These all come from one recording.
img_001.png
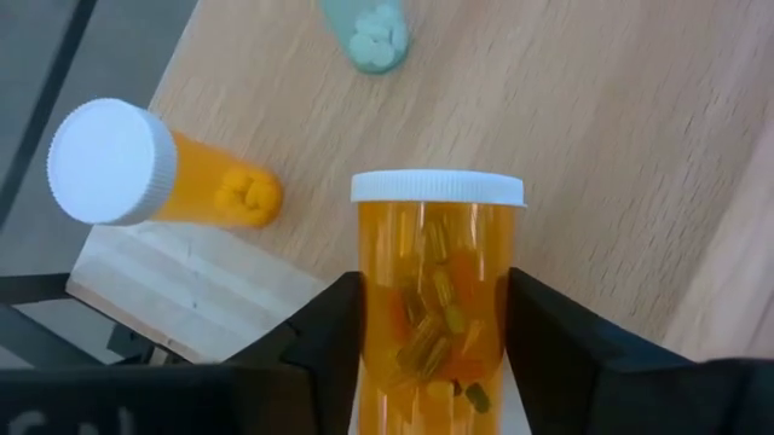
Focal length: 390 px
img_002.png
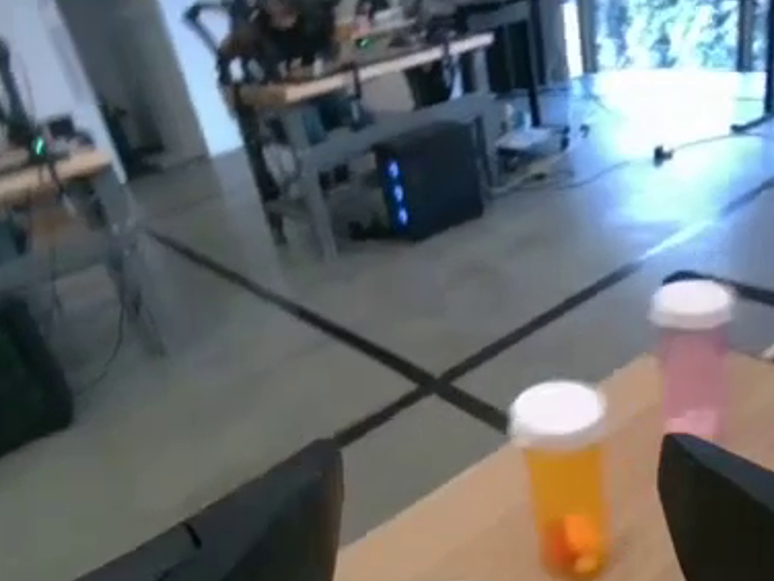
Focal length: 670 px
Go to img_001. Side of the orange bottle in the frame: left.
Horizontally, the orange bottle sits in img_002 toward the right.
